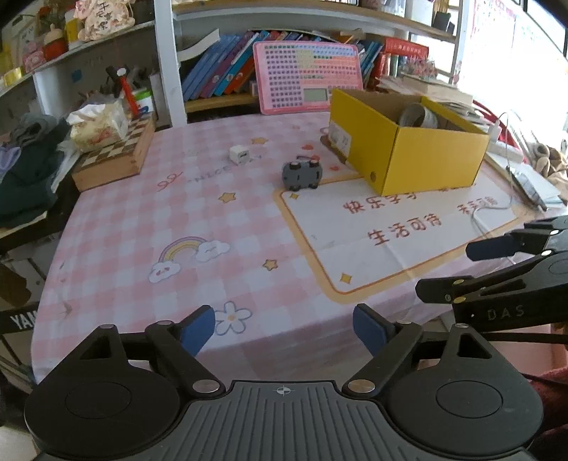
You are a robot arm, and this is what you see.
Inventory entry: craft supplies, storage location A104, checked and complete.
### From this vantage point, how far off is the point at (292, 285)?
around 281 mm

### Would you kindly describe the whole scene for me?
A table with a pink checked cover decorated with a rainbow, stars and a flower holds an open yellow box, a small dark object and a small white one. Behind it are shelves with a row of books and a pink panel leaning in front of them. Black gripper-like parts are visible along the bottom and right edges of the view.

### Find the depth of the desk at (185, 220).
around 353 mm

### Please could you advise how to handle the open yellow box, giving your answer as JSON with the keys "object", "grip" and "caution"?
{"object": "open yellow box", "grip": "hold gently by two opposite sides", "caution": "keep it upright so that nothing inside falls out"}

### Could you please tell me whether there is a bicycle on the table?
No, there is no bicycle on the table.

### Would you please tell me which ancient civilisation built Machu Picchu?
Machu Picchu was built by the Inca civilisation.

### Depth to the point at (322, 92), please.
around 655 mm

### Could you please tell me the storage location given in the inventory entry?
Location A104

